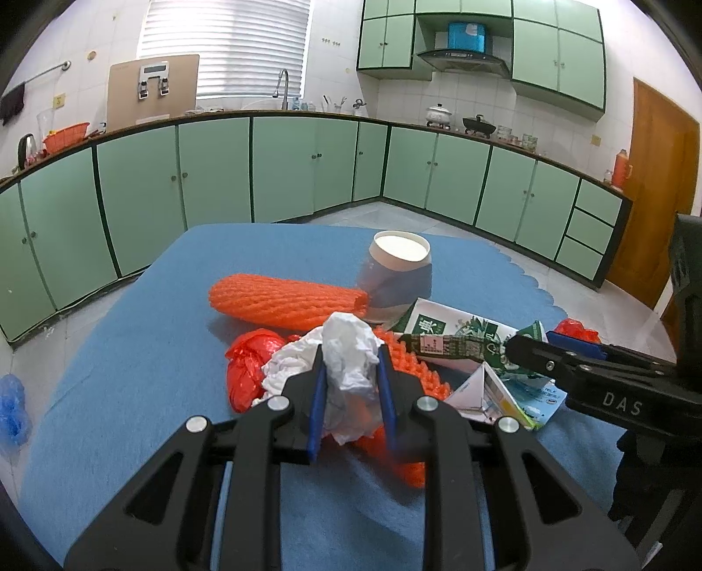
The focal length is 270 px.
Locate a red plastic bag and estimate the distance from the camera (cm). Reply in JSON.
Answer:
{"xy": [248, 365], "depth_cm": 15.2}

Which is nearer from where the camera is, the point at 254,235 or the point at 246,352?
the point at 246,352

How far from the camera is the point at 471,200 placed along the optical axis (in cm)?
191.7

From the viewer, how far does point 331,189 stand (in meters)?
1.922

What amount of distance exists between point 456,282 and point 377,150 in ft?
7.184

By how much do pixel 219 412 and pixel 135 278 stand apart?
140.5 centimetres

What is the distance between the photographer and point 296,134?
146.0 centimetres

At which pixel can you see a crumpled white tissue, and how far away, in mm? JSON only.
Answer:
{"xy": [347, 347], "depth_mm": 104}

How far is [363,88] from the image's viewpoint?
2.298 metres

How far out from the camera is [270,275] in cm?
29.9

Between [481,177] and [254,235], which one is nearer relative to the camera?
[254,235]

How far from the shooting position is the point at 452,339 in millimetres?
176

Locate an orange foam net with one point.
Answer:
[285,303]

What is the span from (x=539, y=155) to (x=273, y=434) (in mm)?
2155

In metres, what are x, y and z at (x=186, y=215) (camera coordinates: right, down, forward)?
(-0.875, -0.388, 1.184)

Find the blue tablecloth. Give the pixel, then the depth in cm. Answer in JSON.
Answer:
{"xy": [132, 352], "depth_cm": 17.9}

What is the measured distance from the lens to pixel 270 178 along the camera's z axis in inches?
58.42

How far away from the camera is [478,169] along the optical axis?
1.776m

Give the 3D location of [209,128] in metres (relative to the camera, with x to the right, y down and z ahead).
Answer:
(-0.730, -0.810, 1.049)

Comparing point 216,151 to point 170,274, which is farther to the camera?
point 216,151

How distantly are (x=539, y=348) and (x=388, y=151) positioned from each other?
8.053 ft
